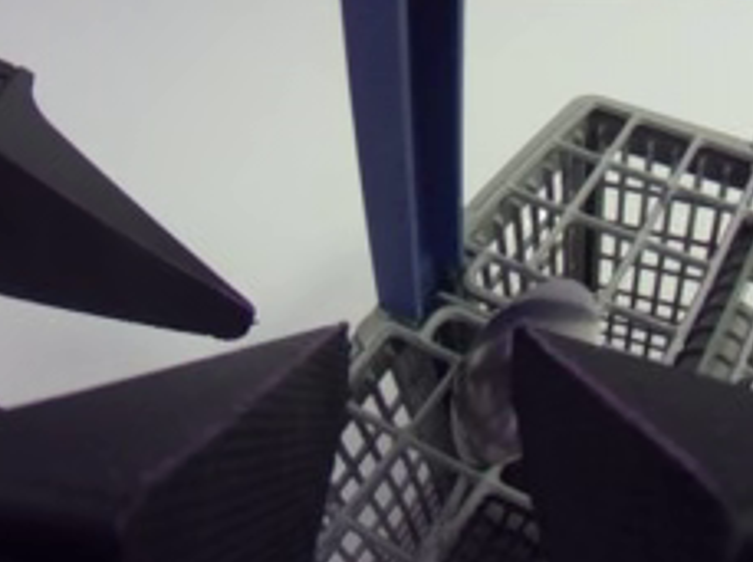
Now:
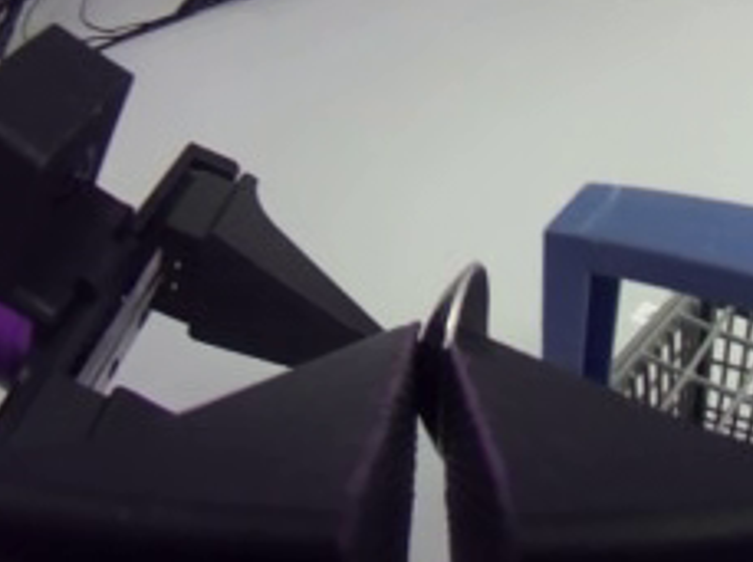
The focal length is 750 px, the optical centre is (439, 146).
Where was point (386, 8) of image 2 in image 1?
out of view
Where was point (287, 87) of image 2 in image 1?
[114, 4]
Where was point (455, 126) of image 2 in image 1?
[299, 30]
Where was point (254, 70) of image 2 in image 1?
out of view
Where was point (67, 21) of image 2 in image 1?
out of view
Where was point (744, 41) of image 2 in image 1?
out of view
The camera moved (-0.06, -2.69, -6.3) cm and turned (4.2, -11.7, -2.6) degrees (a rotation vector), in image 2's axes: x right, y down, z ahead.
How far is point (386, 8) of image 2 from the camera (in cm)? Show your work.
In image 1: out of view, so can't triangulate
Depth ≈ 74.4 cm
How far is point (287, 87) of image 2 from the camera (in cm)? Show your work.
In image 1: (114, 4)
Lens distortion: too large to triangulate
Depth ≈ 65.1 cm
